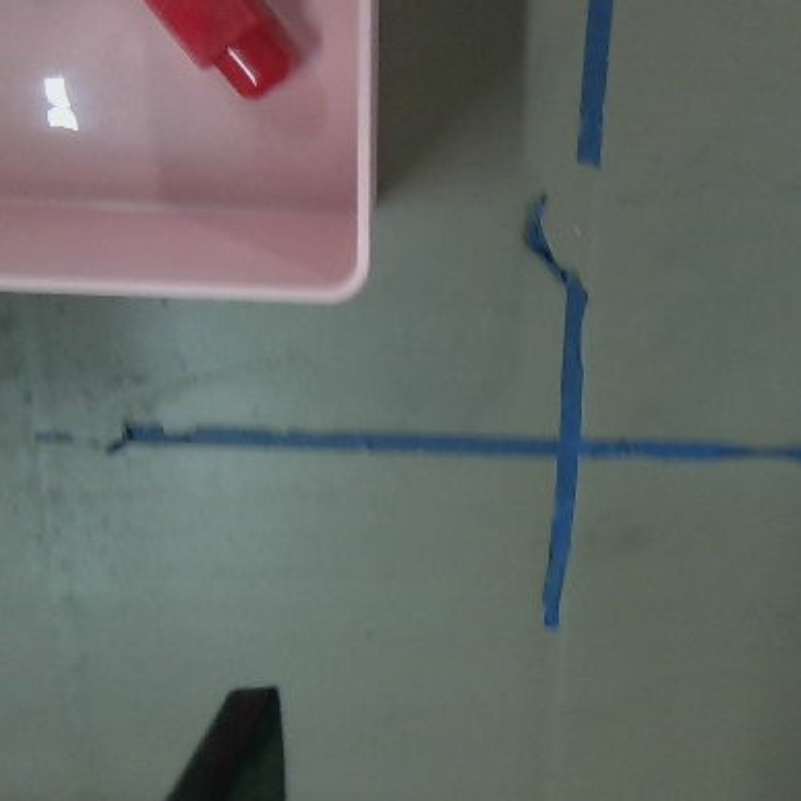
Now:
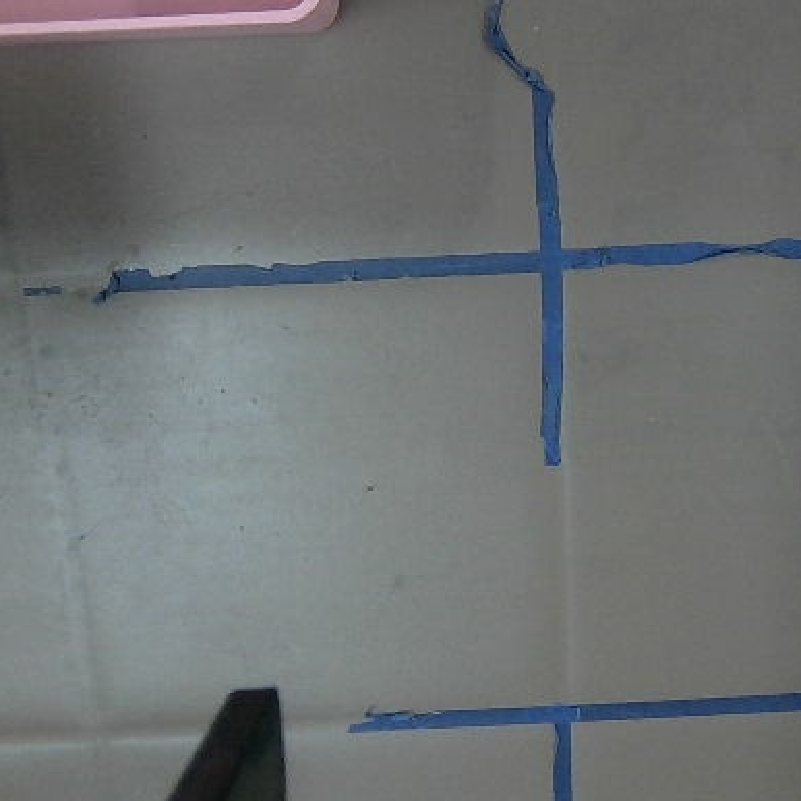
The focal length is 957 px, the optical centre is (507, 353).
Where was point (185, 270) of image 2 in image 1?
[199, 430]
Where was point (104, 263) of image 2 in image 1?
[118, 418]
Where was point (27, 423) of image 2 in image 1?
[35, 555]
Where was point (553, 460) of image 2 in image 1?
[551, 624]
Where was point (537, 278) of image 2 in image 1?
[552, 462]
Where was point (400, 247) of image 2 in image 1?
[419, 425]
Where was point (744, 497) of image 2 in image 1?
[731, 669]
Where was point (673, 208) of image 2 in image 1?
[697, 409]
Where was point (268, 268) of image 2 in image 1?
[284, 433]
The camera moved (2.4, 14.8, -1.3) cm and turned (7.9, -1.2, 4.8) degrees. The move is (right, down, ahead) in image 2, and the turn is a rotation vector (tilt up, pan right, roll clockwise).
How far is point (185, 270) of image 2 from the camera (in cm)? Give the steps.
Match in image 1: (199, 430)
Lens distortion: small
With the camera's turn undone = (199, 430) rotated by (-7.9, 1.2, -4.8) degrees = (227, 589)
Disparity in y = 589 - 270 = 319 px
Pixels from centre = 589 - 353 = 236 px
Depth = (focal length · move down - pixels from centre · move ahead) / disparity = (957 · 14.8 - 236 · (-1.3)) / 319 = (14163.6 - (-306.8)) / 319 = 14470.4 / 319 = 45.4 cm
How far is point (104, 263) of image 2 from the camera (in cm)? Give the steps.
Match in image 1: (118, 418)
Lens distortion: small
With the camera's turn undone = (118, 418) rotated by (-7.9, 1.2, -4.8) degrees = (146, 584)
Disparity in y = 584 - 263 = 321 px
Pixels from centre = 584 - 353 = 231 px
Depth = (focal length · move down - pixels from centre · move ahead) / disparity = (957 · 14.8 - 231 · (-1.3)) / 321 = (14163.6 - (-300.3)) / 321 = 14463.9 / 321 = 45.1 cm
